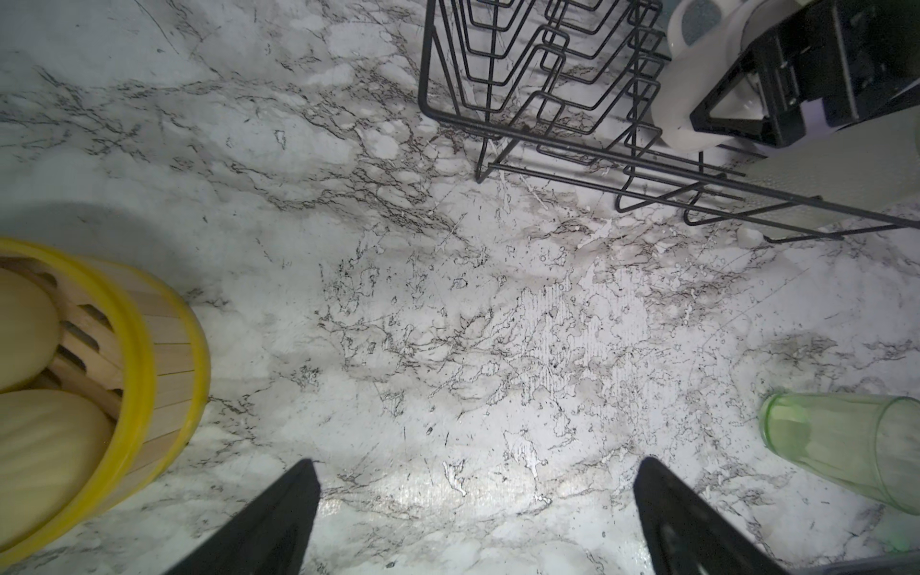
required lateral move for the handle:
right
lateral move to align with the cup located at [851, 438]:
12in to the right
the handle forward distance from tips along the gripper's pointing direction:
11in
end effector to the cup located at [851, 438] axial:
5in
